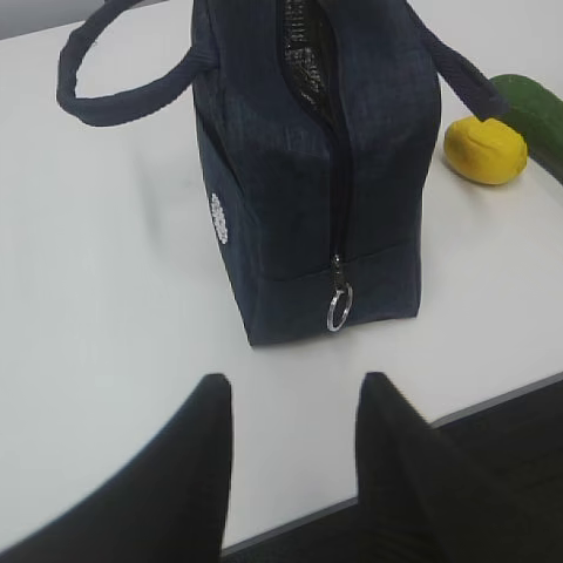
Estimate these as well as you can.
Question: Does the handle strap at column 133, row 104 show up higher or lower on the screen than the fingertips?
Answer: higher

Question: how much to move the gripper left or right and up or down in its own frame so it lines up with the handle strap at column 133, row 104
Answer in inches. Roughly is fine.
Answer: 3 in to the left, then 2 in up

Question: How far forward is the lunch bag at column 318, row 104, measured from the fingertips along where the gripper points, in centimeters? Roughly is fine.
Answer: about 16 cm

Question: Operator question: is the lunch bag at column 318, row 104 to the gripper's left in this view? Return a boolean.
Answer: false

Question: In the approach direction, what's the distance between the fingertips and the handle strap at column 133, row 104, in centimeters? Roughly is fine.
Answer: about 17 cm

